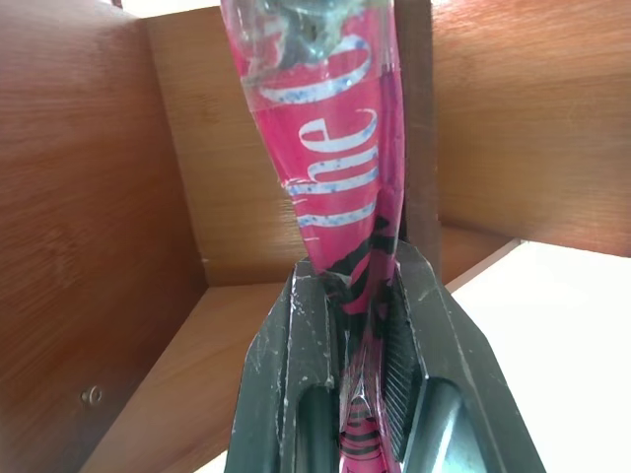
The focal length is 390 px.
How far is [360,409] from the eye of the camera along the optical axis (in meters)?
0.082

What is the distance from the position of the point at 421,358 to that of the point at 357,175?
0.097 feet

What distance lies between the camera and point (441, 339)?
62mm

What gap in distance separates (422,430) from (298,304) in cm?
2.9

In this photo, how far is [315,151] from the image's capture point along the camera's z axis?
0.058 m

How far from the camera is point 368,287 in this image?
0.227 ft

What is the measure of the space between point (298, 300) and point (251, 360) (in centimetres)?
1.3

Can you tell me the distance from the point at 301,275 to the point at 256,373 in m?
0.020

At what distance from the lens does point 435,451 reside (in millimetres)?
62

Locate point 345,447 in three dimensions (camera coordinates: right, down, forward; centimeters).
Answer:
(0.7, 4.8, 8.8)

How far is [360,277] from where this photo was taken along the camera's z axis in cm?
6.8

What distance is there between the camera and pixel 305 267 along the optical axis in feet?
0.250

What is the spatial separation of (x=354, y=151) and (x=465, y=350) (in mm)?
37

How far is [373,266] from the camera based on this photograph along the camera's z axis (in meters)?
0.070

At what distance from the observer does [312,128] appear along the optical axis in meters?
0.057

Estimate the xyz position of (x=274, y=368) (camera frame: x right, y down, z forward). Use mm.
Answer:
(-6, 20, 61)

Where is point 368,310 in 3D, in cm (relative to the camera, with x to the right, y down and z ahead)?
(1.0, 1.3, 7.1)
